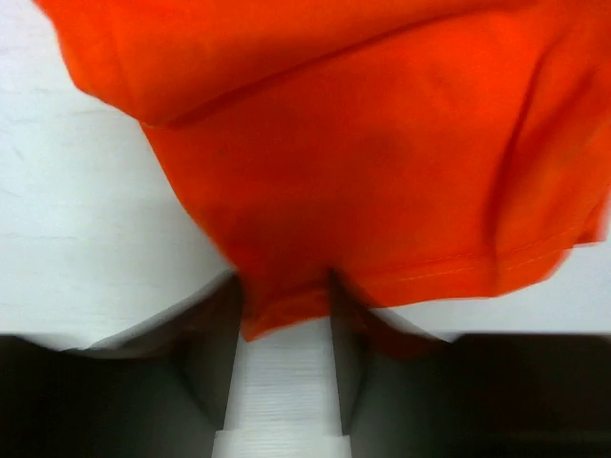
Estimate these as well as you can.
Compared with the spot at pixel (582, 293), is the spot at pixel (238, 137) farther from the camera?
No.
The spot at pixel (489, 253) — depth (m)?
~0.140 m.
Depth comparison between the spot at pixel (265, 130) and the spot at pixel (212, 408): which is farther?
The spot at pixel (265, 130).
